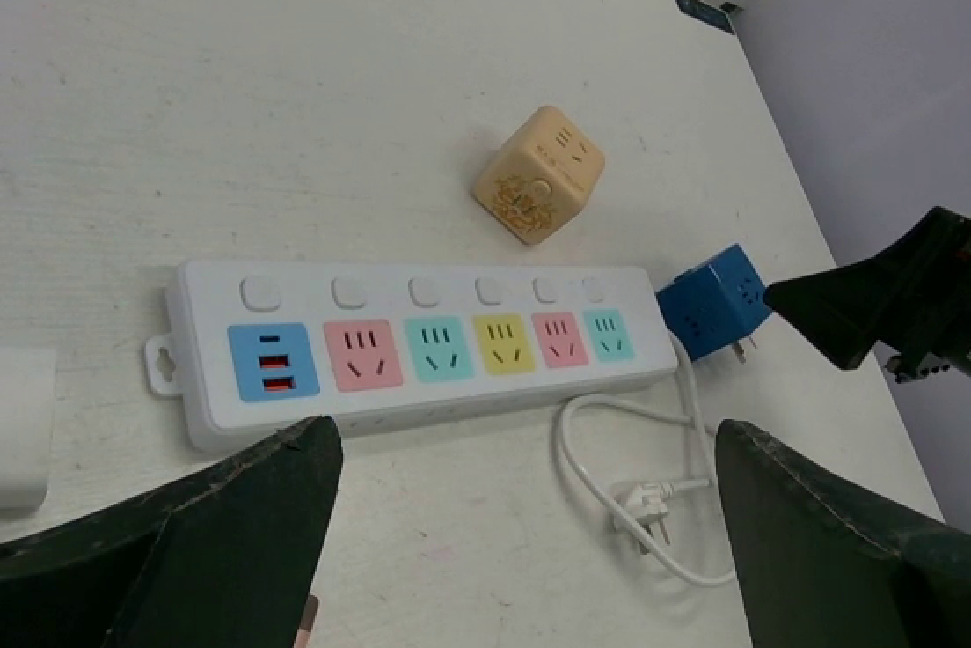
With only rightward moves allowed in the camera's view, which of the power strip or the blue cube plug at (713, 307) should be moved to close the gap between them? the power strip
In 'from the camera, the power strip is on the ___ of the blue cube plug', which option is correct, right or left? left
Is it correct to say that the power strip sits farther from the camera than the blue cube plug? no
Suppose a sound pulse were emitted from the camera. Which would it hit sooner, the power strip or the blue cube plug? the power strip
